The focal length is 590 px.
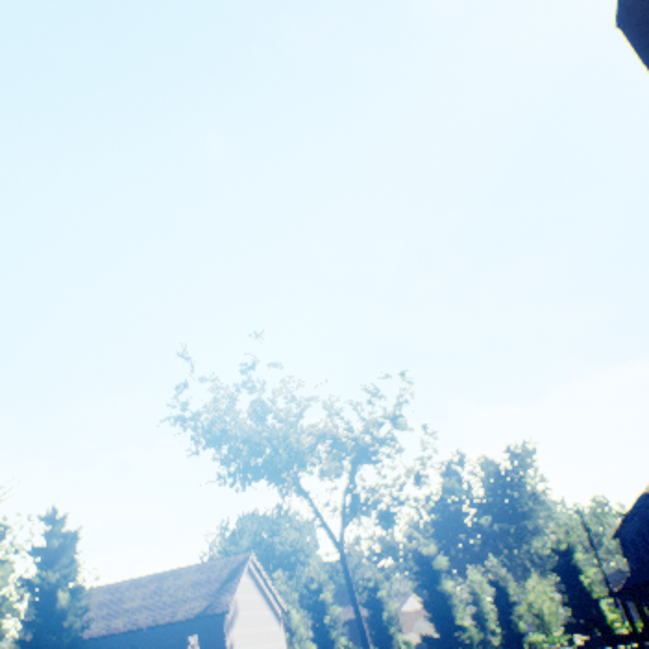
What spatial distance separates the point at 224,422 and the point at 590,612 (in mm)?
33475

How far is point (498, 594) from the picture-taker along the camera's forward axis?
51.7 meters

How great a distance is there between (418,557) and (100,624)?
2836cm

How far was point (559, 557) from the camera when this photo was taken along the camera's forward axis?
52.5 metres

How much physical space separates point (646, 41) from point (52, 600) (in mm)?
33581

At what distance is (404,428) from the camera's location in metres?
45.0

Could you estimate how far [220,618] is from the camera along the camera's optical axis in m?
39.1

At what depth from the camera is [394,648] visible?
5322cm

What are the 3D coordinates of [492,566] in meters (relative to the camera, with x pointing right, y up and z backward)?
(13.89, -21.33, -53.22)

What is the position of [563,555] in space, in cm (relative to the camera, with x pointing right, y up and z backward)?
(1902, -1950, -5187)

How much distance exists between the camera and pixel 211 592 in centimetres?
4164

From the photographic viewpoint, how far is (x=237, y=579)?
4216cm

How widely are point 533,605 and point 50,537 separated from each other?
56678 mm

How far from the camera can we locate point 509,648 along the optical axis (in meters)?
49.9

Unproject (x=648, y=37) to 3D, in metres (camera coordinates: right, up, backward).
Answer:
(5.07, 4.59, -10.93)

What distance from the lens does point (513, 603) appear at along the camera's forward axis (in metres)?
51.5
